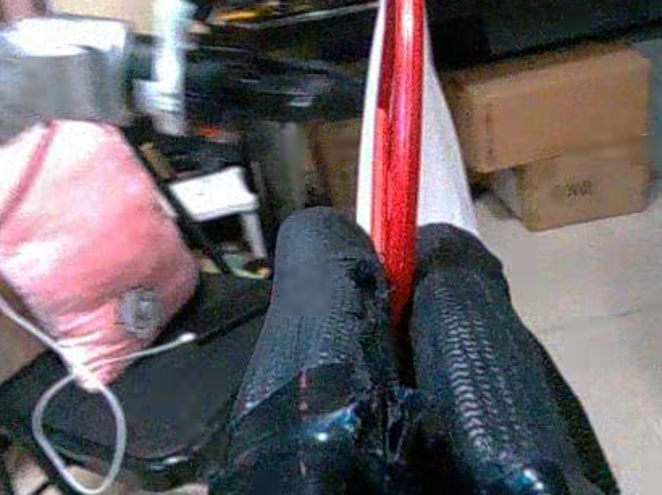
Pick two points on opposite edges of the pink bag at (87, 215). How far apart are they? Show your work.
Actual size ≈ 24.3 cm
Edge pixels: (2, 274), (147, 175)
Apparent size = sqrt((147 - 2)^2 + (274 - 175)^2) = 176 px
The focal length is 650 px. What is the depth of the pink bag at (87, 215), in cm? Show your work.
Depth = focal length * actual size / apparent size = 650 * 24.3 / 176 = 89.7 cm
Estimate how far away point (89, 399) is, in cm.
84.4
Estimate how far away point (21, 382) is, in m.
0.89
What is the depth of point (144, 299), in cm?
91.3
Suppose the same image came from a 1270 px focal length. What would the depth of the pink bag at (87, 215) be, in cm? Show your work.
Depth = focal length * actual size / apparent size = 1270 * 24.3 / 176 = 175.3 cm
